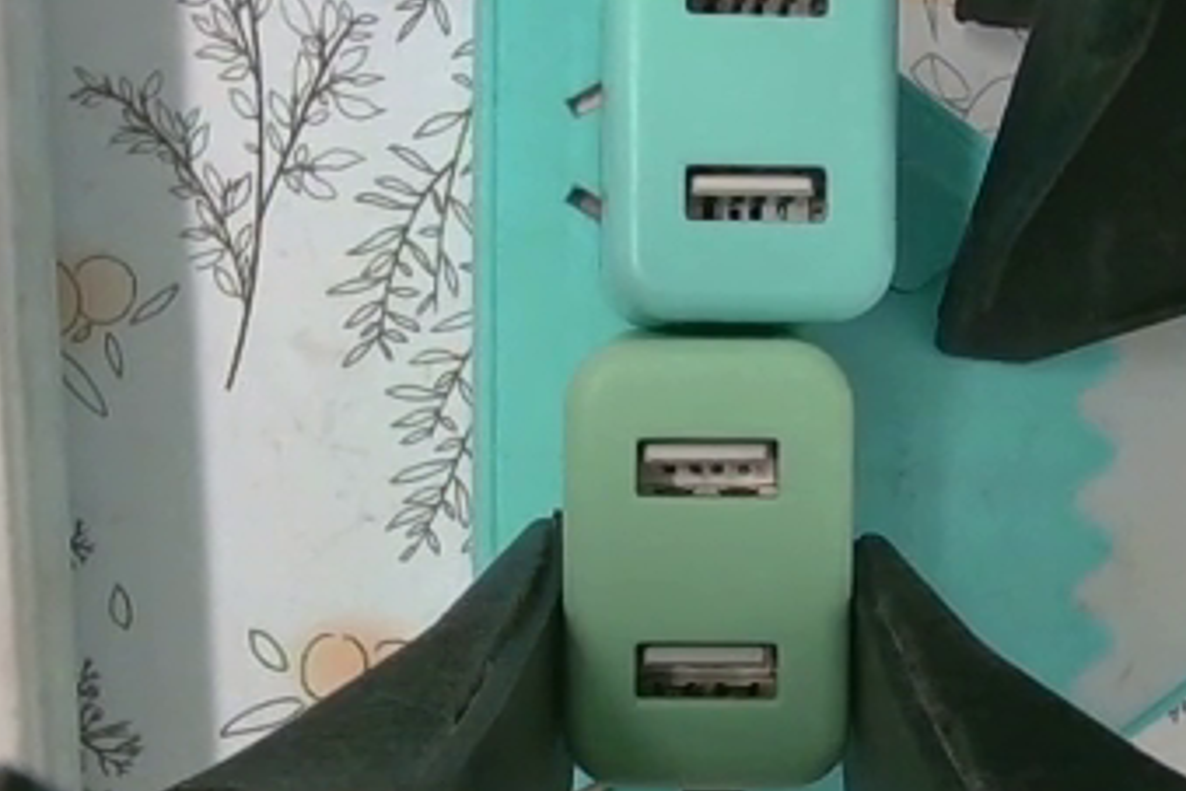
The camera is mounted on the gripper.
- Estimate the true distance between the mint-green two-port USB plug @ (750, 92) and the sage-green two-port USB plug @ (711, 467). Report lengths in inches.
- Roughly 1.3in in a straight line.
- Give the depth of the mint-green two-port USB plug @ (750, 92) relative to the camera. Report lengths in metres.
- It's 0.120m away.
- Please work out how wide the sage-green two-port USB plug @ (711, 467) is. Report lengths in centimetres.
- Something like 2.5cm.
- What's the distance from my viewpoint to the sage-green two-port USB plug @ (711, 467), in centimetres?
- It's about 12.2cm away.
